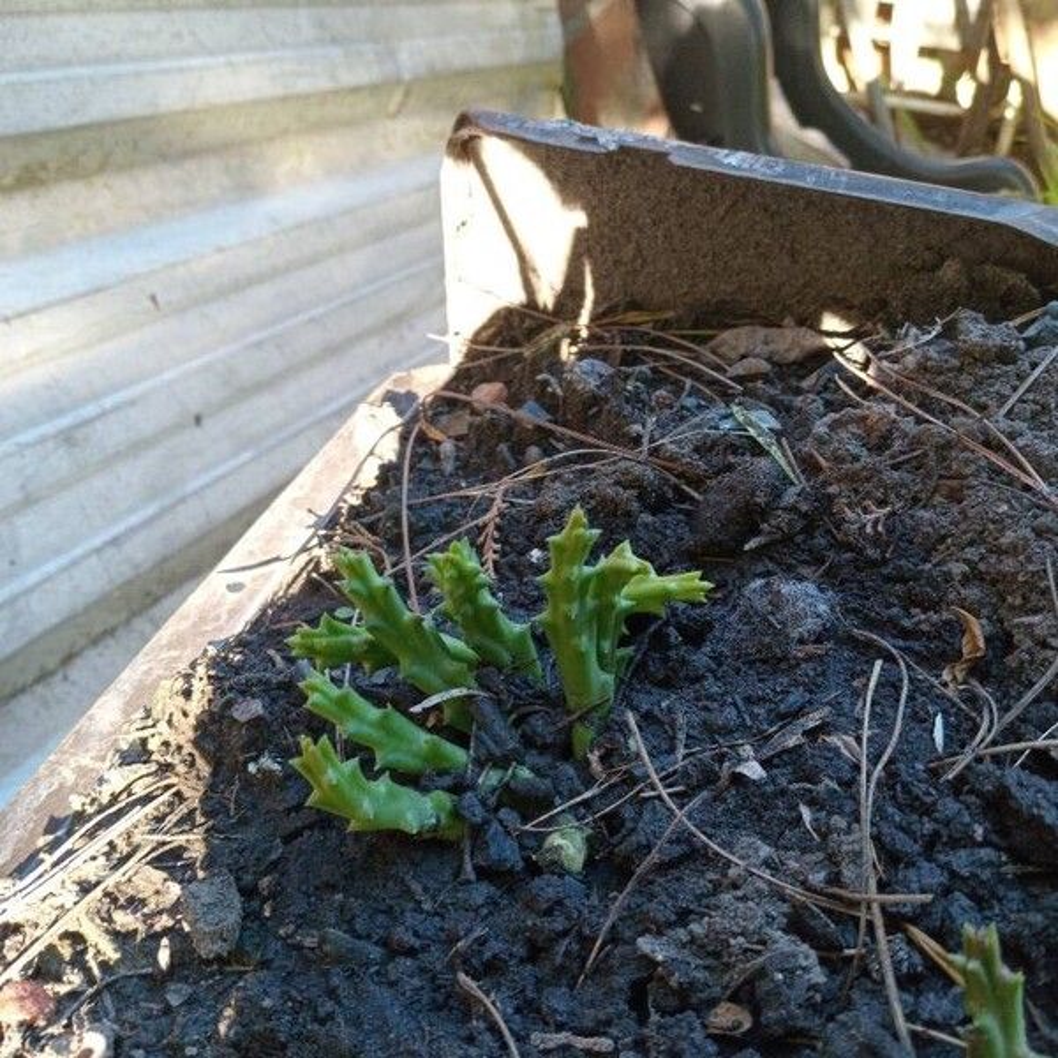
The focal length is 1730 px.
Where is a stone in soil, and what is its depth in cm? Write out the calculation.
Pixel: (212, 914)
Opposite edges: (214, 871), (214, 958)
Size in the image = 958 − 871 = 87 px
Actual size ≈ 2.6 cm
Depth = focal length × actual size / size in the image = 1730 × 2.6 / 87 = 51.7 cm
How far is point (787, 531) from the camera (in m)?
0.594
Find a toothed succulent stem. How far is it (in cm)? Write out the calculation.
Pixel: (575, 618)
Opposite edges: (573, 508), (584, 713)
Size in the image = √((584 − 573)² + (713 − 508)²) = 205 px
Actual size ≈ 6.1 cm
Depth = focal length × actual size / size in the image = 1730 × 6.1 / 205 = 51.5 cm
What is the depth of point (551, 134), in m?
0.713
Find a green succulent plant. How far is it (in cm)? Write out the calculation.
Pixel: (454, 667)
Opposite edges: (298, 769), (693, 572)
Size in the image = √((693 − 298)² + (769 − 572)²) = 441 px
Actual size ≈ 13.3 cm
Depth = focal length × actual size / size in the image = 1730 × 13.3 / 441 = 52.2 cm
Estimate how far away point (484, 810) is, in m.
0.518
